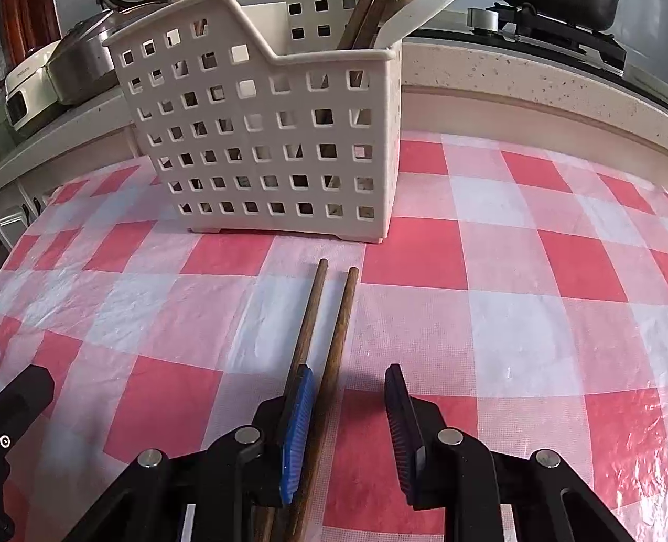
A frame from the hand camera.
I want to know how far the point at <469, 448> is from the camera. (in cm)

6.8

Can you tell if the point at <411, 386> is closer to the camera than the point at <541, 84>?

Yes.

What's the camera depth reading for the point at <112, 183> (cm)?

31.6

i need the depth for the point at <281, 199>
(in cm)

17.5

Determine whether the point at <551, 311> is positioned farther from the camera than the point at <139, 217>.

No.

